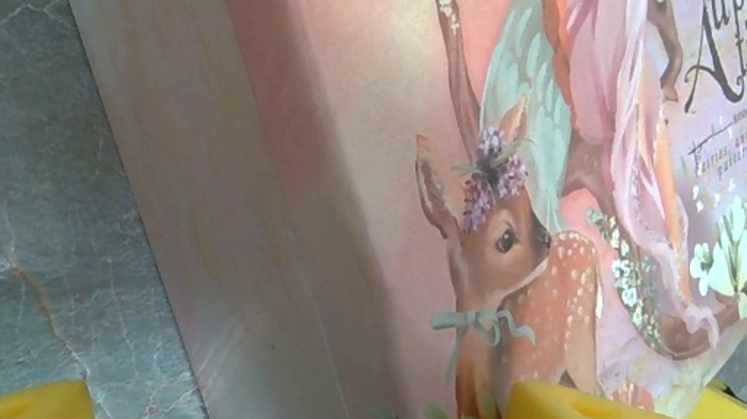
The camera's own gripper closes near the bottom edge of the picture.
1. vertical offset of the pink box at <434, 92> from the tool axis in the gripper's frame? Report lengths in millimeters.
Up by 49 millimeters.
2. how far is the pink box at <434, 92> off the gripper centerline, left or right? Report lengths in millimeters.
Right by 20 millimeters.
